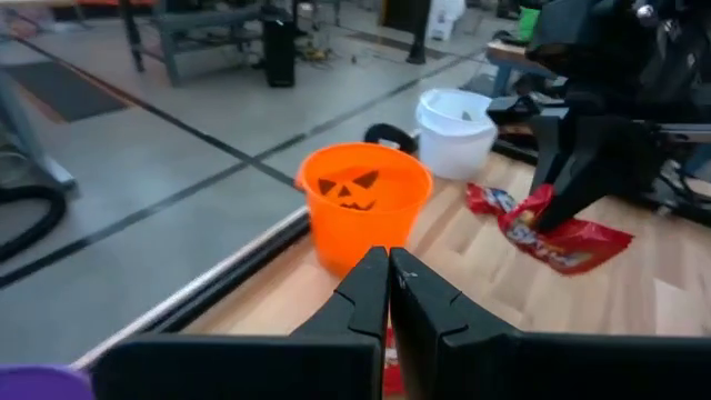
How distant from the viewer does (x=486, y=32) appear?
5531mm

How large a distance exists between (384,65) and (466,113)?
3.866 meters

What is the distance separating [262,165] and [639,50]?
2188mm

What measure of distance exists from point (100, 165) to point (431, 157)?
2.217m

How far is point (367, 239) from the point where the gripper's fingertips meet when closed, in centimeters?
27.0

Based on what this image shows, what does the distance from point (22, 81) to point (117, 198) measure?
2.120 metres

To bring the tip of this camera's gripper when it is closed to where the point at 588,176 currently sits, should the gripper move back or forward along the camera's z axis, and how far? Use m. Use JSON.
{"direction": "forward", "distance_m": 0.118}

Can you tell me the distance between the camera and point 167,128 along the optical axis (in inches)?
100.37

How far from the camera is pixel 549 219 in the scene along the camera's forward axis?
23.3cm

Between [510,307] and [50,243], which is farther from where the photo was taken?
[50,243]

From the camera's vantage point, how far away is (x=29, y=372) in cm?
21.5

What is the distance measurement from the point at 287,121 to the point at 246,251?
250.8cm

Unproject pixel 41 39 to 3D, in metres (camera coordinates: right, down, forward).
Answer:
(-3.469, -1.796, 3.913)

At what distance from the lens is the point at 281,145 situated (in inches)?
97.61

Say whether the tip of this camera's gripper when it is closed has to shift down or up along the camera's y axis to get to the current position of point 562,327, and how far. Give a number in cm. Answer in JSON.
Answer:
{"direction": "down", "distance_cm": 12.0}

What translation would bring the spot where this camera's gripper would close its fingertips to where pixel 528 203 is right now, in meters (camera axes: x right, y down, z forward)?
(0.104, -0.019, 0.130)

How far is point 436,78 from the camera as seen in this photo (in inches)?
155.88

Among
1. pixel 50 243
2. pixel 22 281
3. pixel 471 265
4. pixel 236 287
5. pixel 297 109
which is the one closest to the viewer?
pixel 236 287

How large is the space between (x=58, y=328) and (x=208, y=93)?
2331 mm

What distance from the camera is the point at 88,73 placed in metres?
3.254

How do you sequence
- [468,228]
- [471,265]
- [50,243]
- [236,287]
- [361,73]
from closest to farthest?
1. [236,287]
2. [471,265]
3. [468,228]
4. [50,243]
5. [361,73]

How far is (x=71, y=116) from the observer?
2570 millimetres

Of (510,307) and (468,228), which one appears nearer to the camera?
(510,307)

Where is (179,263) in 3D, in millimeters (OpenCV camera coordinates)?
(-767, 261, 1539)

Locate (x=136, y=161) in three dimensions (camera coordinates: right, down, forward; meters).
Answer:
(-1.345, -0.252, 2.167)

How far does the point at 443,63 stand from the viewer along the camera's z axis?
4523 millimetres

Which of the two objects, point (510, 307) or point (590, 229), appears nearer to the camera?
point (590, 229)
